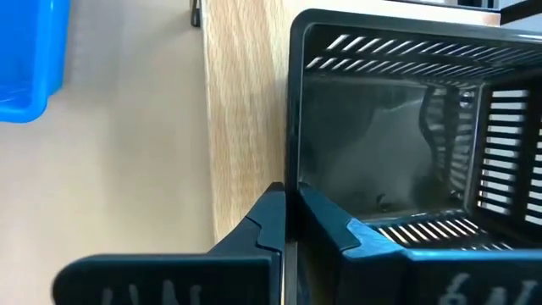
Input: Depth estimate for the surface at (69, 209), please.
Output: The estimated depth of the surface at (69, 209) from the camera is 161 mm.
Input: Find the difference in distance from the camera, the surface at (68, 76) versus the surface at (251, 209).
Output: Relative to the surface at (251, 209), the surface at (68, 76) is further back by 71 mm.
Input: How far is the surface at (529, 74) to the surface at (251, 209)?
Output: The surface at (529, 74) and the surface at (251, 209) sit about 198 mm from each other.
